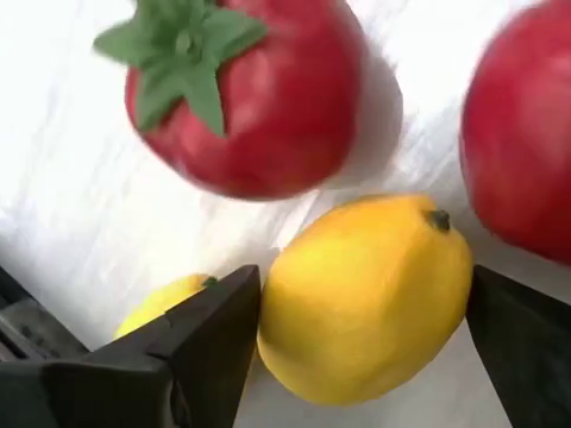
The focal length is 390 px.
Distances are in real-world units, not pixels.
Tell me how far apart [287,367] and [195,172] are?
2.13 inches

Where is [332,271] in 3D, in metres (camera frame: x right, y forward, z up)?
(0.011, 0.087, -0.013)

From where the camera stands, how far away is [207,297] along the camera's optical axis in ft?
0.279

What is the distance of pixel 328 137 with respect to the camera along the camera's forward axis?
0.317 ft

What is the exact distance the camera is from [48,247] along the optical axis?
21.7cm

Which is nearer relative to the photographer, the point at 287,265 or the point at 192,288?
the point at 287,265

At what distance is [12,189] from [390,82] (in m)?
0.206

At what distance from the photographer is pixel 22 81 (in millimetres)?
211

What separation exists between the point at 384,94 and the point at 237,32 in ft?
0.229

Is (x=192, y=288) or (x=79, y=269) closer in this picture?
(x=192, y=288)

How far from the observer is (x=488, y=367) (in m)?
0.087

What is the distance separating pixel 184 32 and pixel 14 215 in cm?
18.6

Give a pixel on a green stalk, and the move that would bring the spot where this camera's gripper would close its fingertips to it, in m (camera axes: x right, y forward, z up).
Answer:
(188, 50), offset (-0.044, -0.016, 0.058)

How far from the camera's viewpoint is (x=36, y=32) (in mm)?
203

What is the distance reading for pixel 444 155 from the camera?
132 mm

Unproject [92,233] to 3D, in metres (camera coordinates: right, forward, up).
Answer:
(-0.096, 0.203, -0.010)

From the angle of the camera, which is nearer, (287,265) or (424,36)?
(287,265)

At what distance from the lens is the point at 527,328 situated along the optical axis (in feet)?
0.234
